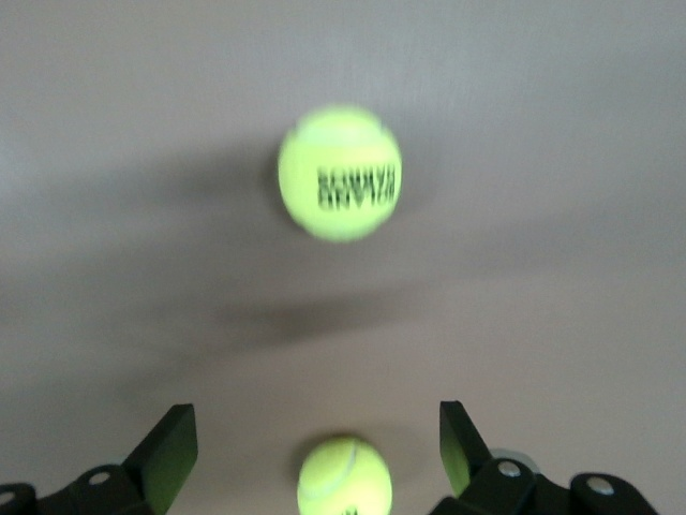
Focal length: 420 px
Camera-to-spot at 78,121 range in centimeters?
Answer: 23.9 cm.
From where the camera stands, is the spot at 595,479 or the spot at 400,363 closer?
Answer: The spot at 595,479.
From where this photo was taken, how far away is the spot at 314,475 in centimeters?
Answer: 28.0 cm.
